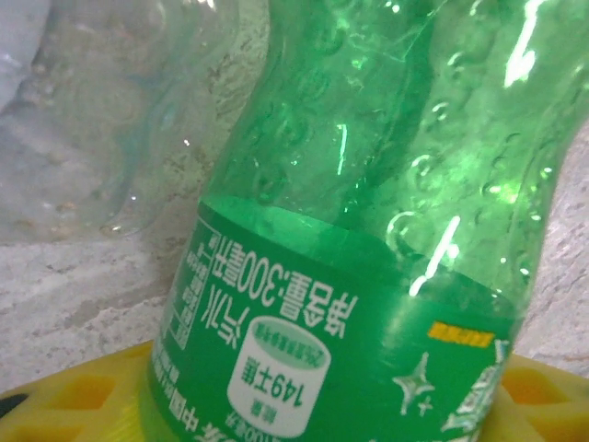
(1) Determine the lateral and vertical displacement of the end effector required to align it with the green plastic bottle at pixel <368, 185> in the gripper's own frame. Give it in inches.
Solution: right: 0.4 inches; up: 2.1 inches
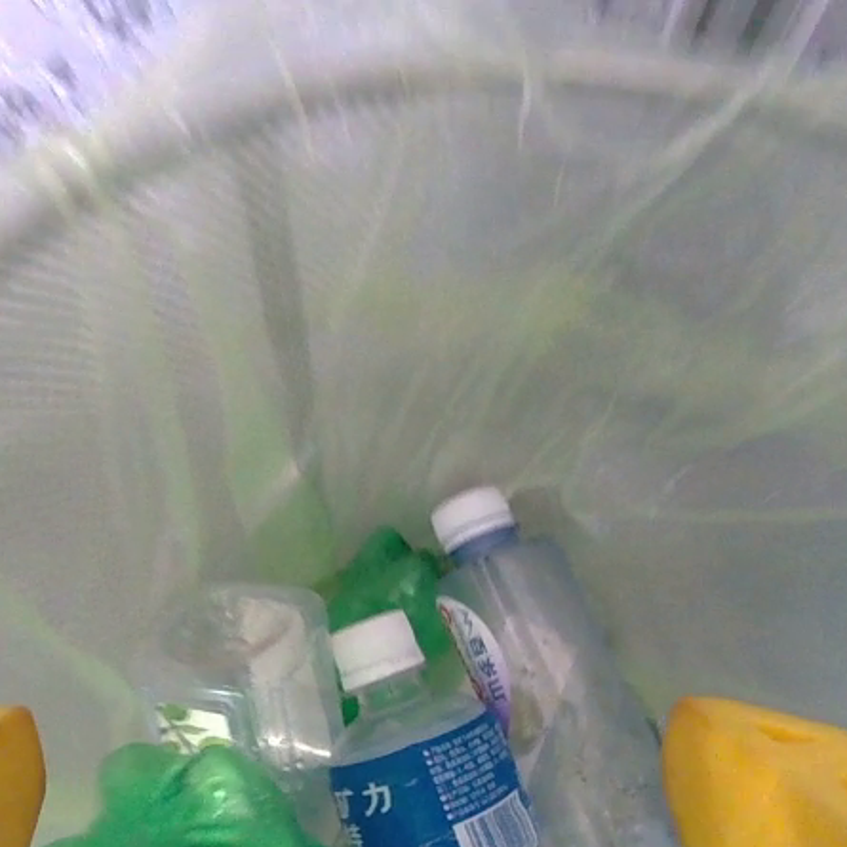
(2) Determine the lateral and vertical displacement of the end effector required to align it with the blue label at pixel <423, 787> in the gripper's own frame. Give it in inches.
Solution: right: 0.9 inches; down: 4.7 inches
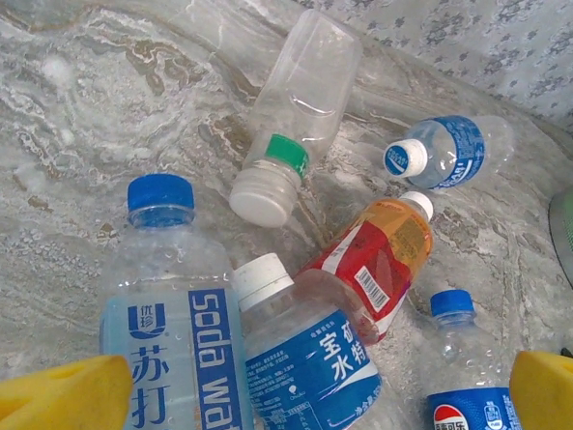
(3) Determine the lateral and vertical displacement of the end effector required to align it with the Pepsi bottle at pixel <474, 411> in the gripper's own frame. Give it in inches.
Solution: right: 3.8 inches; down: 4.9 inches
